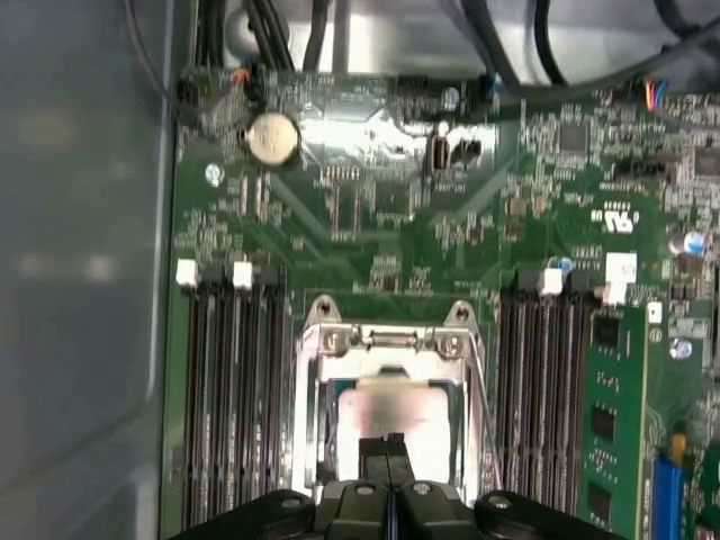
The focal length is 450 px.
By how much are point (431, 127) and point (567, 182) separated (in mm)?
61

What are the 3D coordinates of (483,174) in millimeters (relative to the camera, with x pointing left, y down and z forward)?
(-51, -41, 183)

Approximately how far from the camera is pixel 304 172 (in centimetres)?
18.1

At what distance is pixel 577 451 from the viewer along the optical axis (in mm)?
177

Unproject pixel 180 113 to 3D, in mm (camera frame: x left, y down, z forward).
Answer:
(71, -64, 177)

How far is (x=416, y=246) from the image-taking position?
0.18 m

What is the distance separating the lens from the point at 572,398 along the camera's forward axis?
178mm

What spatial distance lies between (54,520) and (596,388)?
0.593ft

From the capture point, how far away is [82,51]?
4.74 inches

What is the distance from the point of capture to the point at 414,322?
0.18 metres

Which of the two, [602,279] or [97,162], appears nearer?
[97,162]

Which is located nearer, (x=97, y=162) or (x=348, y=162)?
(x=97, y=162)

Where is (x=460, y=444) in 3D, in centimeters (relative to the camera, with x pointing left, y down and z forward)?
(-4.2, 6.9, 17.9)

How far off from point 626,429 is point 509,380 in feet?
0.14

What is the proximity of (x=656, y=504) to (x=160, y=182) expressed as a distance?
0.24m

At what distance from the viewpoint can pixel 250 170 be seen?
0.18 m

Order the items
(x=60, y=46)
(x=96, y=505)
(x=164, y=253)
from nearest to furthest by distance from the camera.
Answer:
1. (x=60, y=46)
2. (x=96, y=505)
3. (x=164, y=253)

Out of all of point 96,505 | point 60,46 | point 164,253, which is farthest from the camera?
point 164,253

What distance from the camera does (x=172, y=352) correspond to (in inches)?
6.92

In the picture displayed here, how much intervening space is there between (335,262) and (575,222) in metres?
0.10

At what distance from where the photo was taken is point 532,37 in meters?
0.20

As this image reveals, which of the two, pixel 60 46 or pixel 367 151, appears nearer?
pixel 60 46

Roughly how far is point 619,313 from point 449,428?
0.08 meters
